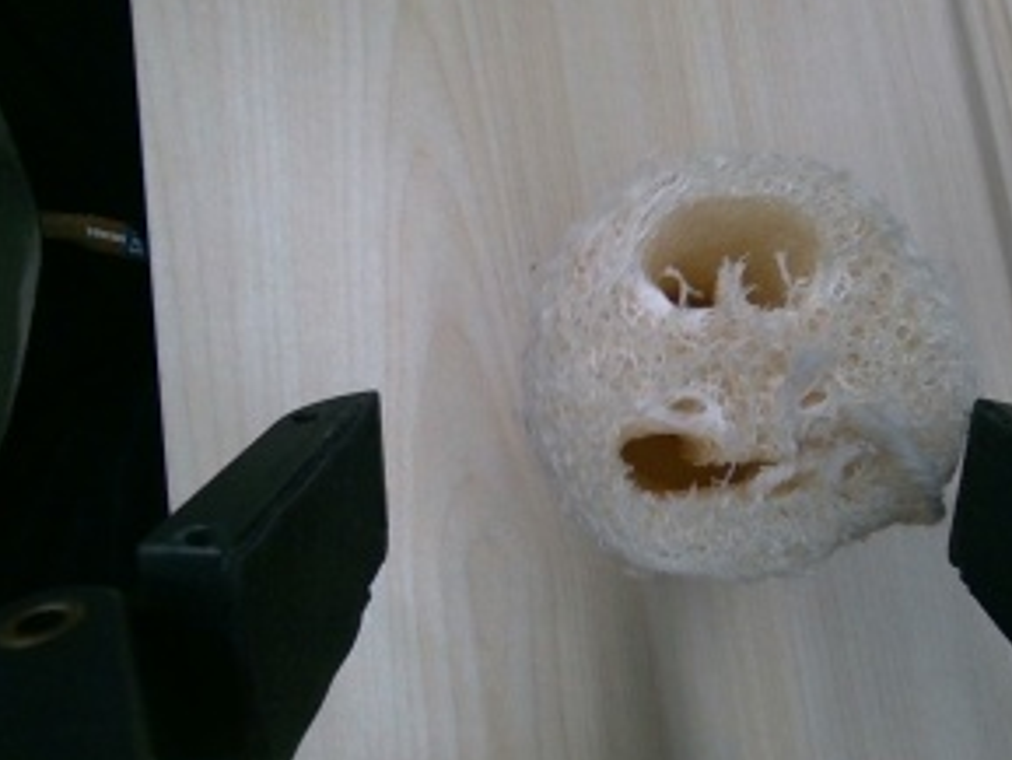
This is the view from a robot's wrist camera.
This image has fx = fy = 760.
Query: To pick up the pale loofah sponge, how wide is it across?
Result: 0.059 m
